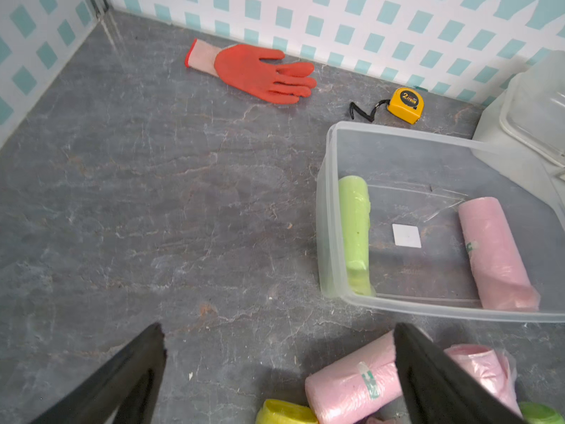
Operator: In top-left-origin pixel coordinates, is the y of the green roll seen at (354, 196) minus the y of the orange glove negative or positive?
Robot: positive
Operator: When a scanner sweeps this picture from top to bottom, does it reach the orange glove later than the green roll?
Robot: no
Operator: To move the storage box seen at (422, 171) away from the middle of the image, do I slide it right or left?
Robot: right
